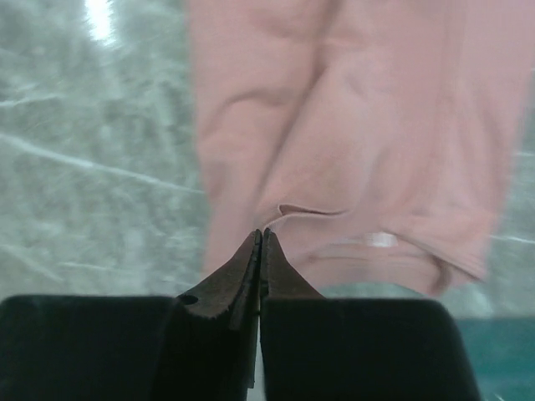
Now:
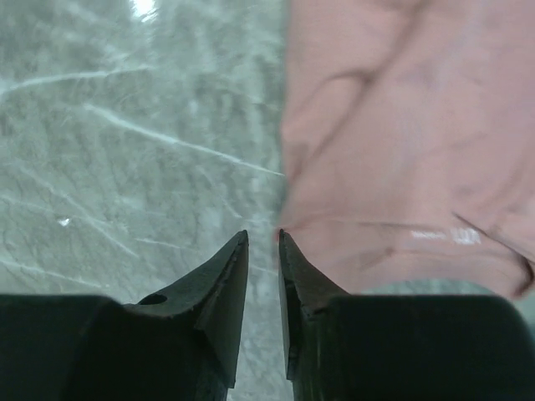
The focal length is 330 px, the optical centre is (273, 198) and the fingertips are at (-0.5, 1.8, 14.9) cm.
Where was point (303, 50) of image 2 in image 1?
[207, 74]
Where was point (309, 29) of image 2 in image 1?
[211, 54]
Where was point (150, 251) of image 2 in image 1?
[75, 275]
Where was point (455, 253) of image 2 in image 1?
[372, 256]
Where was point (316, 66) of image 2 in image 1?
[222, 88]
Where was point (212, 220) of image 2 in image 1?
[135, 239]
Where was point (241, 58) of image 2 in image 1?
[147, 84]
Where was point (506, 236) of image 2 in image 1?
[417, 237]
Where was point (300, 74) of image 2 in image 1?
[207, 96]
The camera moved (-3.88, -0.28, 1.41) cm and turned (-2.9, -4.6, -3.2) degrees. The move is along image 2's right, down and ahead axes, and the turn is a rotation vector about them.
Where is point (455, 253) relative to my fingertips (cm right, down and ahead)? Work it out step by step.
Same point in image 1: (372, 256)
Lens distortion: small
Without the rotation = (372, 256) rotated by (2.9, 4.6, 3.2) degrees = (398, 247)
Shift in x = 398 - 455 = -57 px
Pixels from centre = 398 - 273 = 125 px
Depth = (focal length · move right - pixels from centre · move ahead) / shift = (330 · (-3.88) - 125 · 1.41) / (-57) = (-1280.4 - 176.25) / (-57) = -1456.65 / (-57) = 25.6 cm
Right of the camera = (x - centre x) · depth / focal length = (455 - 273) · 25.6 / 330 = 14.1 cm
Down from the camera = (y - centre y) · depth / focal length = (253 - 198) · 25.6 / 330 = 4.3 cm
Offset = (right, down, depth) - fingertips = (14.1, 4.3, 25.6) - (-0.5, 1.8, 14.9) = (14.6, 2.5, 10.7) cm
Between the fingers? no
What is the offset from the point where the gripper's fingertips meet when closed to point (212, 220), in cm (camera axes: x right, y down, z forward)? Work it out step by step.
Same point in image 1: (135, 239)
Lens distortion: small
Without the rotation = (135, 239) rotated by (2.9, 4.6, 3.2) degrees = (164, 214)
Shift in x = 164 - 212 = -48 px
Pixels from centre = 164 - 273 = -109 px
Depth = (focal length · move right - pixels from centre · move ahead) / shift = (330 · (-3.88) - (-109) · 1.41) / (-48) = (-1280.4 - (-153.69)) / (-48) = -1126.71 / (-48) = 23.5 cm
Right of the camera = (x - centre x) · depth / focal length = (212 - 273) · 23.5 / 330 = -4.3 cm
Down from the camera = (y - centre y) · depth / focal length = (220 - 198) · 23.5 / 330 = 1.6 cm
Offset = (right, down, depth) - fingertips = (-4.3, 1.6, 23.5) - (-0.5, 1.8, 14.9) = (-3.8, -0.2, 8.6) cm
Between the fingers? no
